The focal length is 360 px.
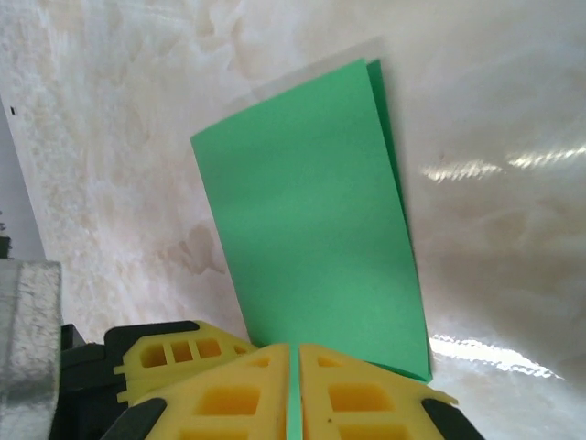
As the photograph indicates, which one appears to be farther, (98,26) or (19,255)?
(19,255)

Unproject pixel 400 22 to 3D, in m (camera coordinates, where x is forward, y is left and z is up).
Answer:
(0.093, -0.028, 0.052)

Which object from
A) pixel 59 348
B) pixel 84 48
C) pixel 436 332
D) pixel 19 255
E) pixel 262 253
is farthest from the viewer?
pixel 19 255

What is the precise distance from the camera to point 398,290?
11.0 cm

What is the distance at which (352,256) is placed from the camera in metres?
0.12

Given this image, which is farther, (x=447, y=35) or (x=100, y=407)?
(x=100, y=407)

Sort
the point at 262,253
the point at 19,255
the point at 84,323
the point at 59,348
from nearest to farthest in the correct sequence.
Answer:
the point at 59,348
the point at 262,253
the point at 84,323
the point at 19,255

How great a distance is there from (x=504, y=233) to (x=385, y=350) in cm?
5.6

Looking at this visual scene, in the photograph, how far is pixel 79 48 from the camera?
0.855ft

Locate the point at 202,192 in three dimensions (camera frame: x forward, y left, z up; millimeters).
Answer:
(181, 45, 16)

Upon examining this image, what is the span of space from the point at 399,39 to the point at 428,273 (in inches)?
2.52

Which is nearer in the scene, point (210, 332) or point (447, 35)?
point (447, 35)

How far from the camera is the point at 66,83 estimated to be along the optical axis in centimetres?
30.0

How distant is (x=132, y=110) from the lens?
219 millimetres

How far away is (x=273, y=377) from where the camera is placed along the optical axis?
0.07m

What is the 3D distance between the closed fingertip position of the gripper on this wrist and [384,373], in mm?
28

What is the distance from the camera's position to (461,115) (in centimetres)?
8.8

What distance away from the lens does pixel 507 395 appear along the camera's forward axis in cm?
9.4

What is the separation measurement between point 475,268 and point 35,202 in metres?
0.60

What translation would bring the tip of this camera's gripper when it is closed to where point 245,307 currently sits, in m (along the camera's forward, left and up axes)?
(0.081, 0.024, -0.005)

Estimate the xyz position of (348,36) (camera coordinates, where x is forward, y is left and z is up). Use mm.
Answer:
(104, -16, 55)

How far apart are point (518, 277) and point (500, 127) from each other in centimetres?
3.6

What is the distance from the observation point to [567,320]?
8.1cm

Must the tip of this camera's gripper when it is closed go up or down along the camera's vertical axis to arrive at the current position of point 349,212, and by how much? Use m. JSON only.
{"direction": "up", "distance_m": 0.039}

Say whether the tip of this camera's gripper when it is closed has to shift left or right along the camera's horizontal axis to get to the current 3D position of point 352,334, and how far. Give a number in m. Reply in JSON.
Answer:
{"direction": "right", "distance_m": 0.020}

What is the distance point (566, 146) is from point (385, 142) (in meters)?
0.04

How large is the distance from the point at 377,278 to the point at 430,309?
1.8 cm
